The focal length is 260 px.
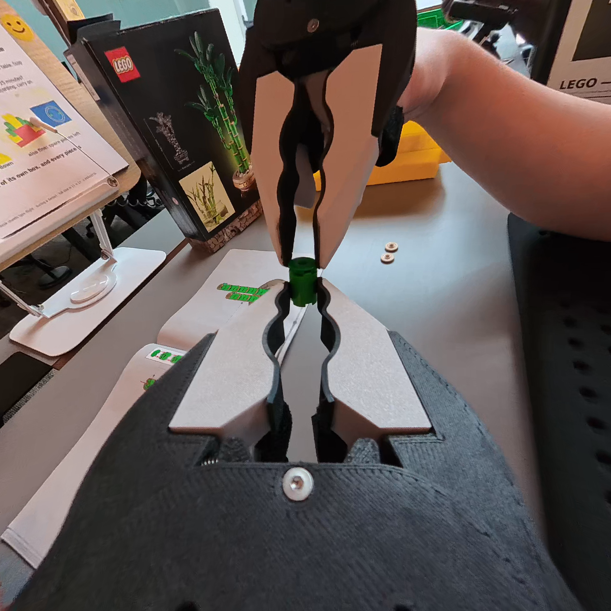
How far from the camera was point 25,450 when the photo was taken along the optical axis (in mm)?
265

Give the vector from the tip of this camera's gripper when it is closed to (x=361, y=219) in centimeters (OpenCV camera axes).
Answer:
(9.2, -12.5, 26.3)

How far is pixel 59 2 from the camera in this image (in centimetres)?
189.3

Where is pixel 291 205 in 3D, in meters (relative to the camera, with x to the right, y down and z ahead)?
(-0.008, -0.056, 0.145)

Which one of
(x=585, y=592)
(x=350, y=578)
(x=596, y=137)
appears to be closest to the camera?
(x=350, y=578)

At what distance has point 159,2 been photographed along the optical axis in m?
3.724

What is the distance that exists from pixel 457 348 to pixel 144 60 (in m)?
0.458

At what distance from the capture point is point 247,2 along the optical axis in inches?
196.30

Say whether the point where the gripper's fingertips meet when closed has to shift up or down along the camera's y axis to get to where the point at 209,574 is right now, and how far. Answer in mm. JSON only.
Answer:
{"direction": "down", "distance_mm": 56}

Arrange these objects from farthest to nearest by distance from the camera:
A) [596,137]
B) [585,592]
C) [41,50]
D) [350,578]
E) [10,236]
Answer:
[41,50] > [10,236] > [596,137] > [585,592] > [350,578]

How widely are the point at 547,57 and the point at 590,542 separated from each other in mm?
629

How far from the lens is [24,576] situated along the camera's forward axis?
195mm

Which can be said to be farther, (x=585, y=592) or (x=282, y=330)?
(x=585, y=592)

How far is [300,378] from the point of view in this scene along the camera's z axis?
25.6 centimetres

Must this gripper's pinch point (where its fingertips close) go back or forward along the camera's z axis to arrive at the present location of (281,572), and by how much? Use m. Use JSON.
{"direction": "back", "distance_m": 0.113}

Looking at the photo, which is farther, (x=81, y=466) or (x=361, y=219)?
(x=361, y=219)

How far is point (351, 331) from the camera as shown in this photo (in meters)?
0.095

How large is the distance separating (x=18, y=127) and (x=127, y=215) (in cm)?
198.1

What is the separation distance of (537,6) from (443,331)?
2.543ft

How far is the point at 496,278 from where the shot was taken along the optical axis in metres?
0.285

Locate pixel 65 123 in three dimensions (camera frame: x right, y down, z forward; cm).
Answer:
(-30.5, -23.2, 32.6)

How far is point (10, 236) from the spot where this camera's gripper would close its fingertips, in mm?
352

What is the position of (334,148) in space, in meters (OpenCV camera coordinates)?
(0.014, -0.075, 0.123)

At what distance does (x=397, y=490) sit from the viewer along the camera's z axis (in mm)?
49

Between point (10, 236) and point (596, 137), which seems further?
point (10, 236)

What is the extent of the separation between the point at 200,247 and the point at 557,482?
0.493 meters

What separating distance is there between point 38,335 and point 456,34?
59.1 centimetres
